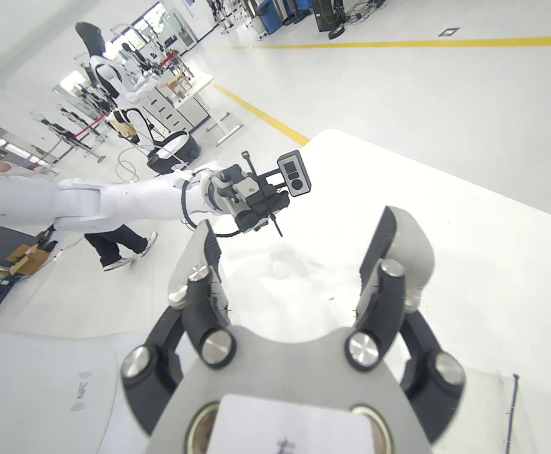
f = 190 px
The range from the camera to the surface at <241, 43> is 4.99 m.
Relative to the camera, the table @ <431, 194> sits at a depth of 0.44 m.
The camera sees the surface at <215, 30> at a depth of 5.75 m.
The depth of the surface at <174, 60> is 4.68 m.
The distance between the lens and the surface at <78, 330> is 1.90 m.
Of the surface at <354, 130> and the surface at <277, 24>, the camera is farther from the surface at <277, 24>.
